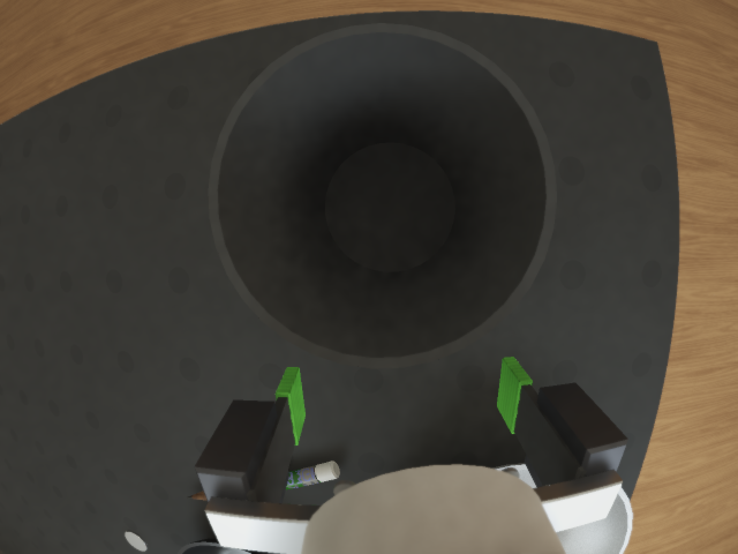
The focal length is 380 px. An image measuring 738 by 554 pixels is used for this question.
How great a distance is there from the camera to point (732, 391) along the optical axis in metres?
0.889

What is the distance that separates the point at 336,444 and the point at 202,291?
0.107 m

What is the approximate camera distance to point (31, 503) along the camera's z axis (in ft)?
0.788

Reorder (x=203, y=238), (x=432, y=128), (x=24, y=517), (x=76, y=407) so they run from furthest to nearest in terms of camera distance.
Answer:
1. (x=24, y=517)
2. (x=76, y=407)
3. (x=203, y=238)
4. (x=432, y=128)

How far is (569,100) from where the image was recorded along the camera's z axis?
15.2 centimetres

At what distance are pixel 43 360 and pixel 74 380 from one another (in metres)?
0.040

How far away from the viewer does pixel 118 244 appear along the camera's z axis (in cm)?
18.4

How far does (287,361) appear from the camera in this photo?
0.182m

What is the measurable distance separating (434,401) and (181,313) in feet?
0.458

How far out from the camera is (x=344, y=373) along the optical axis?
0.588 feet

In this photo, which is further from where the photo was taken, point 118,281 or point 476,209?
point 118,281

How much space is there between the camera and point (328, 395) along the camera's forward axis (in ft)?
0.596

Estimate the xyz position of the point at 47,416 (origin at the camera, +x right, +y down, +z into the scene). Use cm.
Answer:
(-26.2, 11.3, 21.2)

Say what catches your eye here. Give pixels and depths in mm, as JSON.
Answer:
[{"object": "coin", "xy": [136, 540], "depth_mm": 217}]

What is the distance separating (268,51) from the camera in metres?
0.163

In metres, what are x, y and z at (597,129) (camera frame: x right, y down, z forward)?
(0.113, -0.073, 0.152)

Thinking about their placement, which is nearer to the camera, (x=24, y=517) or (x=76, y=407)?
(x=76, y=407)

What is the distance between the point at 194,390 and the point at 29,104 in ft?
5.832
